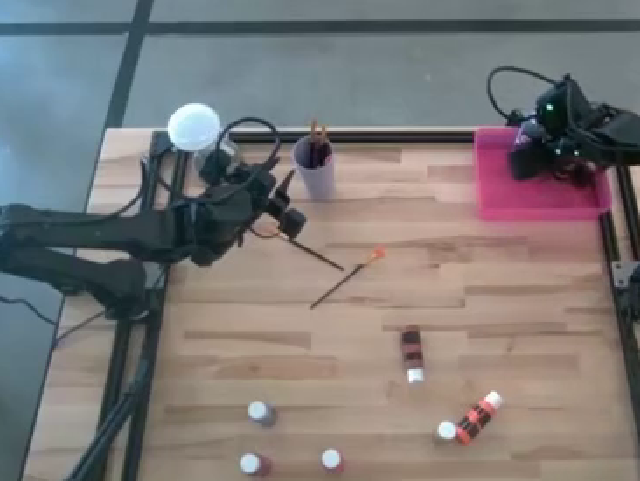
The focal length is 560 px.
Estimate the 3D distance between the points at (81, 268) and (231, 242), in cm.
23.9
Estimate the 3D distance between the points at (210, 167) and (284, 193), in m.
0.122
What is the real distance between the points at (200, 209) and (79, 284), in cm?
26.9
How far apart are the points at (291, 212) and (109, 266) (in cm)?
31.2
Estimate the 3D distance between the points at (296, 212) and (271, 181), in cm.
6.9
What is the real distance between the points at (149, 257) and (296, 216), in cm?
22.1
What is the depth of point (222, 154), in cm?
87.6
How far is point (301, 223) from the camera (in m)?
0.869
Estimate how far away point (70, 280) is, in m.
0.833
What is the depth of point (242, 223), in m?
0.843
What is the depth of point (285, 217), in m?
0.869
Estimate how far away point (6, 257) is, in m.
0.711
